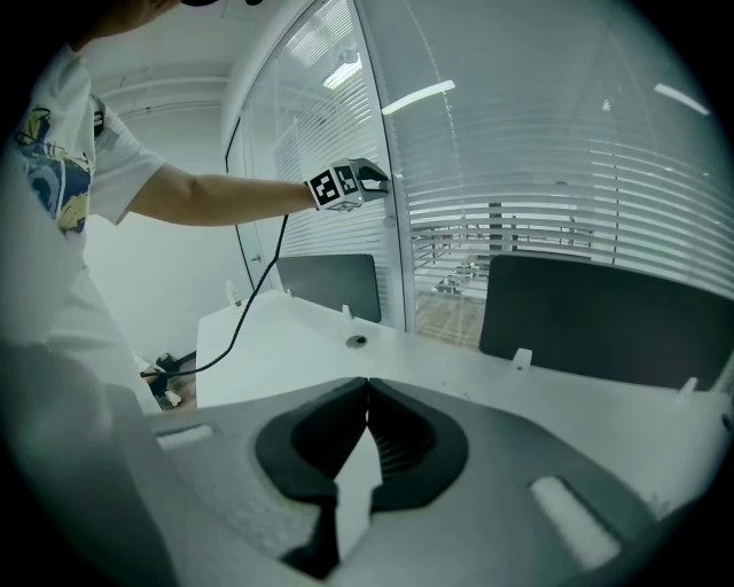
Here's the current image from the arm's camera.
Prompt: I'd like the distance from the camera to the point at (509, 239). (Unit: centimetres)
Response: about 28.2 centimetres

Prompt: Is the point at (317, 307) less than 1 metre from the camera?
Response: yes

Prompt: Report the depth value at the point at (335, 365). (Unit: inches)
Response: about 16.8 inches

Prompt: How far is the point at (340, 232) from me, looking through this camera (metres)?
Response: about 0.585 metres

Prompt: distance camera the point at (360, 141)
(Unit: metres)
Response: about 0.413 metres

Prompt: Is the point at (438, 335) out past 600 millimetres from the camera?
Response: no

